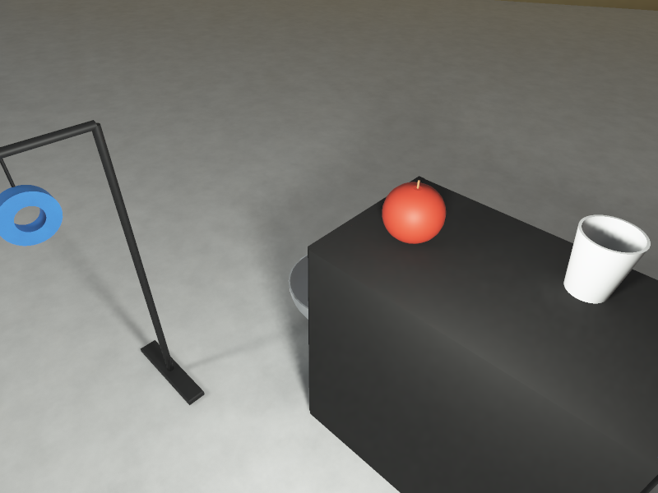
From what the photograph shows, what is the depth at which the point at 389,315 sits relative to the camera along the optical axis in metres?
0.512

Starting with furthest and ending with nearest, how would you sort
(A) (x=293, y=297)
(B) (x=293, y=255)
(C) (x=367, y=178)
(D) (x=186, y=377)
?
1. (C) (x=367, y=178)
2. (B) (x=293, y=255)
3. (A) (x=293, y=297)
4. (D) (x=186, y=377)

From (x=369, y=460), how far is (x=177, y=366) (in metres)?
0.372

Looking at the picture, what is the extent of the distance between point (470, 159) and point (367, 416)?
3.464ft

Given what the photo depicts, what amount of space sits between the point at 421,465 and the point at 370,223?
321mm

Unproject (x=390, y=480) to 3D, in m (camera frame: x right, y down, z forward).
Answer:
(0.090, 0.344, 0.692)

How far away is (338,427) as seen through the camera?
0.733 meters

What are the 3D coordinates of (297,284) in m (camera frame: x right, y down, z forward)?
(-0.064, 0.078, 0.956)

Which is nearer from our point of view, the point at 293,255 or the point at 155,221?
the point at 293,255

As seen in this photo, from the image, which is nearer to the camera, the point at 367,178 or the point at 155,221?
the point at 155,221

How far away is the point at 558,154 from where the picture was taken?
1532 mm

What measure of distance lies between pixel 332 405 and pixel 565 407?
379 mm

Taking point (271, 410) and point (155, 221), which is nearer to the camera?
point (271, 410)

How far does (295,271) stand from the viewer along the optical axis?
3.114 feet

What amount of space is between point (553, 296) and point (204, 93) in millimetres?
1689

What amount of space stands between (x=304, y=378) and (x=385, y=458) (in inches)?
8.62

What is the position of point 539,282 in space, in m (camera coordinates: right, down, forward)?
(0.237, 0.040, 0.528)

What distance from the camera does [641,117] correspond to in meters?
1.781

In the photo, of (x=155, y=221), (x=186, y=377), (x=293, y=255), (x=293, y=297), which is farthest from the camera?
(x=155, y=221)

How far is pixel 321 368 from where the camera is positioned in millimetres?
682

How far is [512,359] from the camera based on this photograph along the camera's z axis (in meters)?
0.443

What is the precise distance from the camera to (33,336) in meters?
0.900

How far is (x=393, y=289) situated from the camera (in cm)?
51.3
